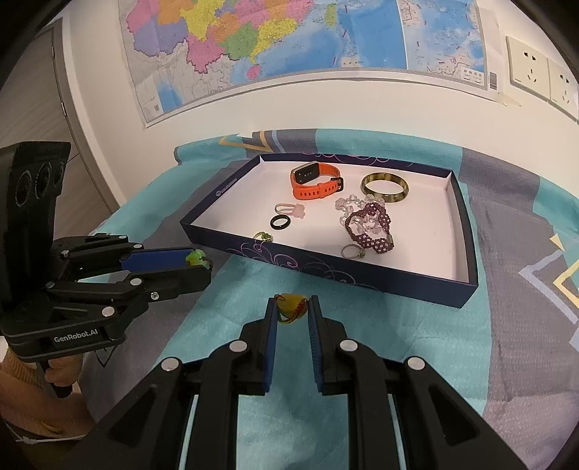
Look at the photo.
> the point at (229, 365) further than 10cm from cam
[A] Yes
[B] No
B
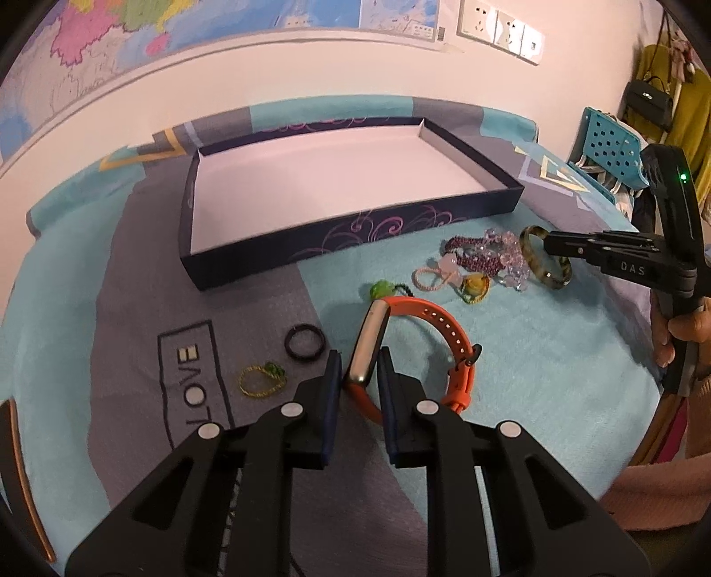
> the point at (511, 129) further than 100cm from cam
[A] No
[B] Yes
A
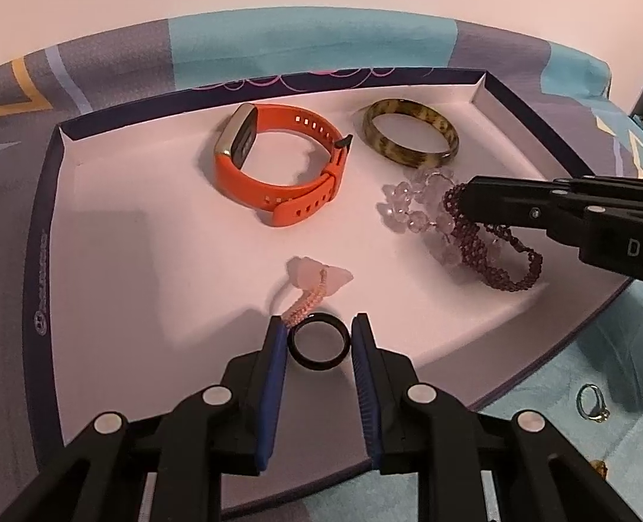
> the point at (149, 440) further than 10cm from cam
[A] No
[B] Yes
A
